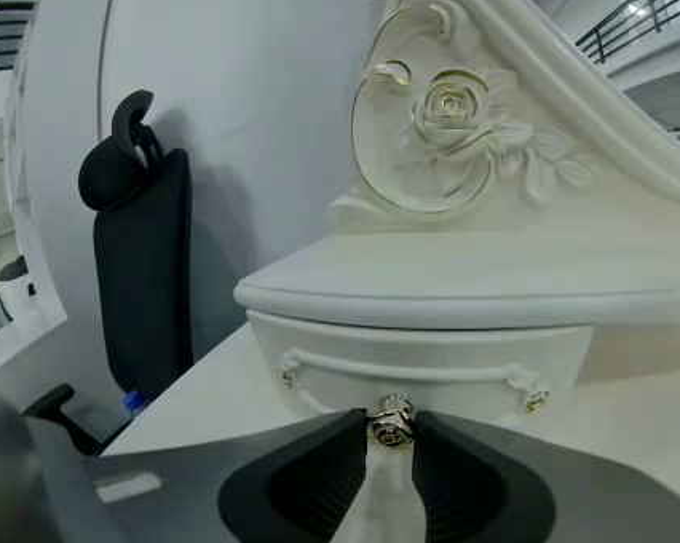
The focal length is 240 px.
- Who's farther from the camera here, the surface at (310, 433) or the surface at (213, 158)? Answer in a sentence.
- The surface at (213, 158) is deeper.
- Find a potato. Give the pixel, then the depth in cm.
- This image doesn't seem to have a potato in it.
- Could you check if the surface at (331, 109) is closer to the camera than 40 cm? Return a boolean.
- True
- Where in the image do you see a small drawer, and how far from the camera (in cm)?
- (423, 353), 9 cm
